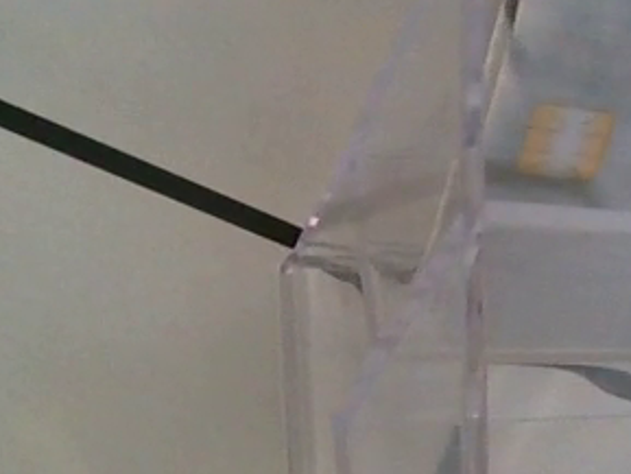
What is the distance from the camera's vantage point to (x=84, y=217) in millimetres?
132

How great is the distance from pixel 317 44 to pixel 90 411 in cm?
7.2

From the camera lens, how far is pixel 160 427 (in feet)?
0.412

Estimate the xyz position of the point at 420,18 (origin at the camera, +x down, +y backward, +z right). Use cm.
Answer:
(-3.9, -15.8, 1.9)

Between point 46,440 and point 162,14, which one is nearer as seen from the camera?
point 46,440

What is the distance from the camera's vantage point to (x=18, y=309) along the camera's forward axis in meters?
0.125

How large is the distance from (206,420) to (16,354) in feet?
0.089

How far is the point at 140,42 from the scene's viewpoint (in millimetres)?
144

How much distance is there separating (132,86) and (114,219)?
0.022 metres

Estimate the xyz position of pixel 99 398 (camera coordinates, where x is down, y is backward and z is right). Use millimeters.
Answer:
(23, -125, -30)

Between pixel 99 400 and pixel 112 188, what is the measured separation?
0.104 ft

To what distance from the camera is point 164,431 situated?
126 mm

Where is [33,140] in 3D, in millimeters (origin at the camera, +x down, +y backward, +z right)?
(-14, -134, -40)

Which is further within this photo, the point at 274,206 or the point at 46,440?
the point at 274,206

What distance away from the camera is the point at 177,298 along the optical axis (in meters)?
0.132

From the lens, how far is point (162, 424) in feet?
0.413

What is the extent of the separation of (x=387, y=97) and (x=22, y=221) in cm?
6.2

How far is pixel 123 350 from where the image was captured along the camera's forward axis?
0.419 ft

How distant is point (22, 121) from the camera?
0.134 meters

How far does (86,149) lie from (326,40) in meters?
0.046
